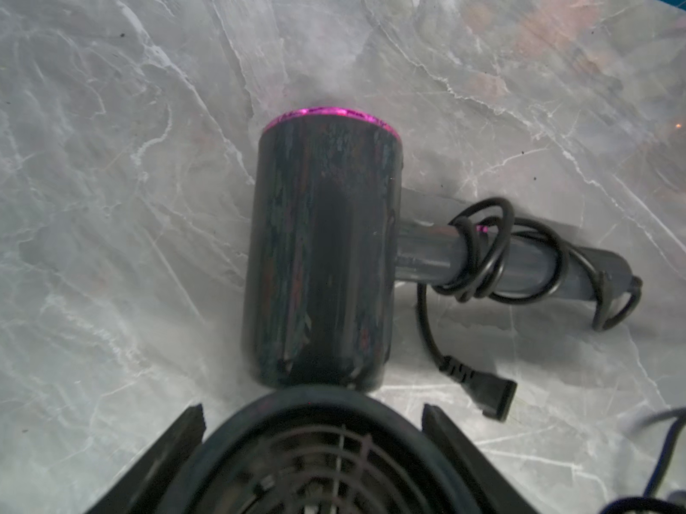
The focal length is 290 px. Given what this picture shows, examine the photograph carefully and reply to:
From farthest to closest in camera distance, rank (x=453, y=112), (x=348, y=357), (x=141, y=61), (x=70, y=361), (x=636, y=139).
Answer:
(x=636, y=139), (x=453, y=112), (x=141, y=61), (x=70, y=361), (x=348, y=357)

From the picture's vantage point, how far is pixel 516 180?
0.23 m

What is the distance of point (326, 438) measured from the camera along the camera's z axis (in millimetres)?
75

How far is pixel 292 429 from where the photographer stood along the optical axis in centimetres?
7.4

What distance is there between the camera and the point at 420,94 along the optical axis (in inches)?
8.70

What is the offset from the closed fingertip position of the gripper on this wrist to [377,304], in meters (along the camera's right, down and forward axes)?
(0.023, -0.031, 0.036)

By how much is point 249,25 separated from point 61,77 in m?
0.12

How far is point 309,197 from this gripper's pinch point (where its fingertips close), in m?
0.08

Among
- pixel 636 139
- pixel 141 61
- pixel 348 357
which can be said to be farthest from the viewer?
pixel 636 139

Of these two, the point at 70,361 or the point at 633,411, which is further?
the point at 633,411

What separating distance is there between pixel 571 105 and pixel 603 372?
0.649 ft

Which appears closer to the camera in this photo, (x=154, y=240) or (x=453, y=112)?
(x=154, y=240)

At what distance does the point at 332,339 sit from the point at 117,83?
20.0 centimetres

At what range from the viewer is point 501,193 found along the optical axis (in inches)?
8.91

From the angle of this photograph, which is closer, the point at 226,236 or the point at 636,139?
the point at 226,236

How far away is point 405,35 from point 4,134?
271 millimetres

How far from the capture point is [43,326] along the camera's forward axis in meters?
0.14

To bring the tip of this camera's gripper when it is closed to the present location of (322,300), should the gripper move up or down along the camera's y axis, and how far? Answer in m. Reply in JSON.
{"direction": "up", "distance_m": 0.034}

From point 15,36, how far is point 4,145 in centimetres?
6.7

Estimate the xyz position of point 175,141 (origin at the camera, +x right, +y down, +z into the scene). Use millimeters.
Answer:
(-107, -69, 174)

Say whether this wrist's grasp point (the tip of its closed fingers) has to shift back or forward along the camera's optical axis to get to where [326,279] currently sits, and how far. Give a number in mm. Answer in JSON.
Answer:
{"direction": "forward", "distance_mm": 25}

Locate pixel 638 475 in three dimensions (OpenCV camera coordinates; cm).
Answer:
(20.8, 14.5, 22.3)

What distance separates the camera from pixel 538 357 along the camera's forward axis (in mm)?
215

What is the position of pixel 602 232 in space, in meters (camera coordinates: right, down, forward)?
(0.201, -0.018, 0.244)

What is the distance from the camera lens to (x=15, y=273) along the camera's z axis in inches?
5.69

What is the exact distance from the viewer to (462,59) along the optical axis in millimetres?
235

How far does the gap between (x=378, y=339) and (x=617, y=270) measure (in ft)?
0.56
